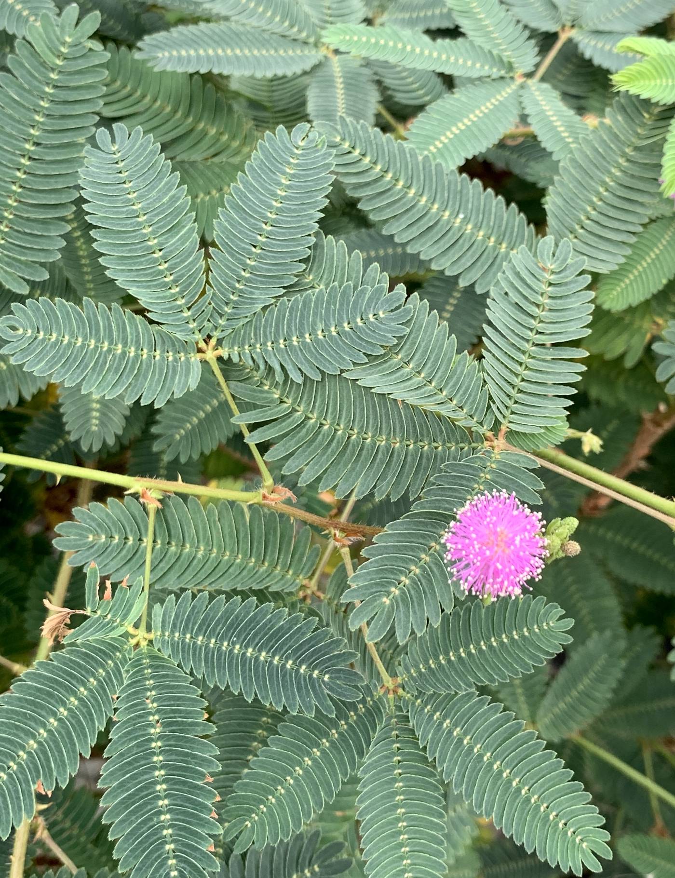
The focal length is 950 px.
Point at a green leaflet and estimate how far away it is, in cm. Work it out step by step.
Location: (192, 544)
Edge pixels: (58, 530), (316, 554)
Span in pixels = √((316 − 58)² + (554 − 530)²) = 259 px
True span ≈ 4.9 cm
Distance from the camera = focal length × true span ÷ span in pixels = 950 × 4.9 ÷ 259 = 18.0 cm
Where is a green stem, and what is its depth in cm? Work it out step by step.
Location: (364, 627)
Edge pixels: (342, 548), (389, 690)
Span in pixels = √((389 − 342)² + (690 − 548)²) = 150 px
True span ≈ 2.9 cm
Distance from the camera = focal length × true span ÷ span in pixels = 950 × 2.9 ÷ 150 = 18.4 cm
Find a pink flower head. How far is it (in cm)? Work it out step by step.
Location: (496, 545)
Edge pixels: (485, 594), (506, 493)
Span in pixels = √((506 − 485)² + (594 − 493)²) = 103 px
True span ≈ 1.8 cm
Distance from the camera = focal length × true span ÷ span in pixels = 950 × 1.8 ÷ 103 = 16.6 cm
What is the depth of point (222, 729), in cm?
18.6
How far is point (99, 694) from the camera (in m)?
0.166
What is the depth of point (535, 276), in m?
0.174
